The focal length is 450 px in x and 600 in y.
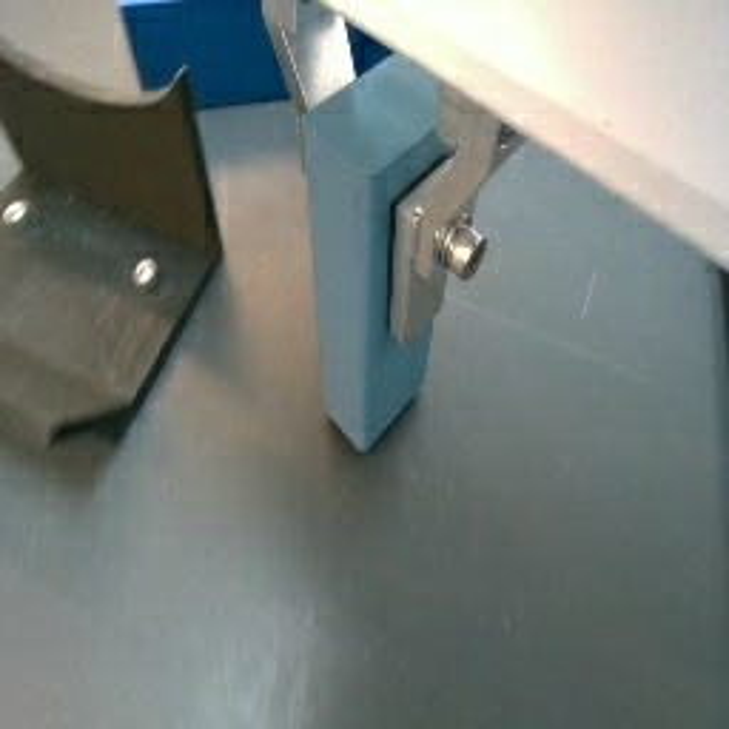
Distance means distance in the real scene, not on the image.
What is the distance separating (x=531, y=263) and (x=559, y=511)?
0.339ft

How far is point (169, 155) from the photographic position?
7.48 inches

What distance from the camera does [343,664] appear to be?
15.4cm

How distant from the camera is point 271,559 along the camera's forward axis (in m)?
0.168

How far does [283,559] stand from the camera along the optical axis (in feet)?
0.552

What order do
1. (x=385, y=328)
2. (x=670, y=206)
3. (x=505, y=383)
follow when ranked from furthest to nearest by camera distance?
1. (x=505, y=383)
2. (x=385, y=328)
3. (x=670, y=206)

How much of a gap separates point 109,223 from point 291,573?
163mm

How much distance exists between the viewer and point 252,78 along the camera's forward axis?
27.3cm

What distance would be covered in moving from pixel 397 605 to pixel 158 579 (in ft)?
0.290

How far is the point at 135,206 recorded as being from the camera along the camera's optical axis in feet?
0.727

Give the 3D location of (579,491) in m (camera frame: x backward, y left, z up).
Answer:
(-0.185, -0.094, -0.040)

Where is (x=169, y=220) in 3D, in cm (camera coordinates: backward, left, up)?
(-21.8, 9.2, 5.3)

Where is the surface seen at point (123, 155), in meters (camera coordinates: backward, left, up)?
(-0.201, 0.106, 0.072)

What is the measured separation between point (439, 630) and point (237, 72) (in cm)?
25.5

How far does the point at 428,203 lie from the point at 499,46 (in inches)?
1.68

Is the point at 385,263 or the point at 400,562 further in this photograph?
the point at 400,562

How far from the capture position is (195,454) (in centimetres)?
18.4

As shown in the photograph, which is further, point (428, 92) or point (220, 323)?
point (220, 323)

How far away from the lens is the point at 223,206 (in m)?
0.244

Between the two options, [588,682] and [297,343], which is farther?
[297,343]

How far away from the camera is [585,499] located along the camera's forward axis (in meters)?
0.184

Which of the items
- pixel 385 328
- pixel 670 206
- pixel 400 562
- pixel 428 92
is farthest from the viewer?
pixel 400 562
